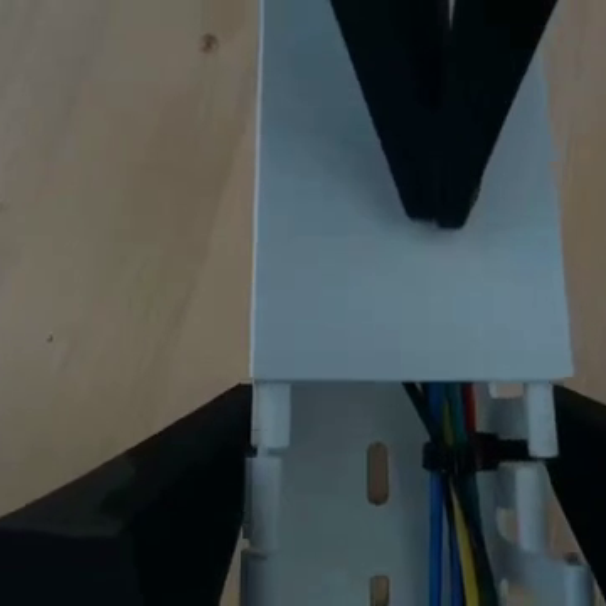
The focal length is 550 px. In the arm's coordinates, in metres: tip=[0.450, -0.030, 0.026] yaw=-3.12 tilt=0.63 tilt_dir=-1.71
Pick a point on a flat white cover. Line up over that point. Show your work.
Flat white cover: at (408, 287)
Spot straight below the gripper: (403, 403)
Offset right in the picture: about -0.006 m
Offset up in the picture: about 0.013 m
Picture right, in the arm's axes = (cos(yaw), sin(yaw)) = (cos(-3.12), sin(-3.12)) = (-1.000, -0.022)
Picture up, in the arm's axes = (-sin(yaw), cos(yaw)) = (0.022, -1.000)
Move = offset right * picture right + offset up * picture up = -0.006 * (-1.000, -0.022) + 0.013 * (0.022, -1.000) = (0.006, -0.013) m
New position = tip + move = (0.450, -0.030) + (0.006, -0.013) = (0.456, -0.043) m
Length of the move = sqrt(0.006^2 + (-0.013)^2) = 0.014 m
Lined up before moving (within 0.02 m)? 0.014 < 0.02, so yes
